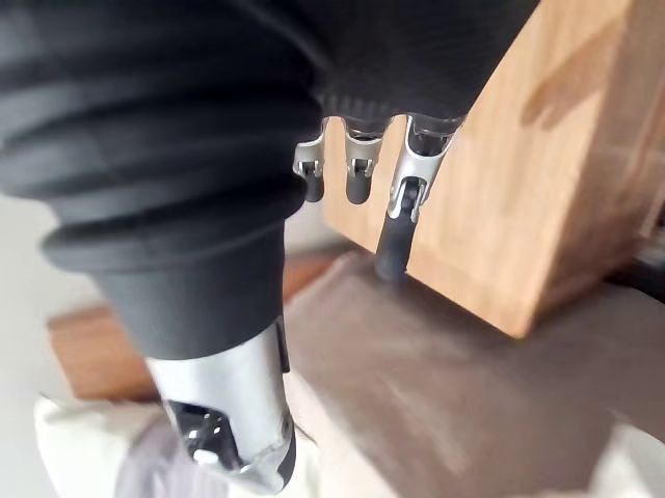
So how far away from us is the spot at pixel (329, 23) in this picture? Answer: 5.1 cm.
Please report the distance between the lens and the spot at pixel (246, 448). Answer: 7.0 cm.
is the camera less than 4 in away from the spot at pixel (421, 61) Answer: Yes.
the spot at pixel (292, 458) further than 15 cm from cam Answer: No.
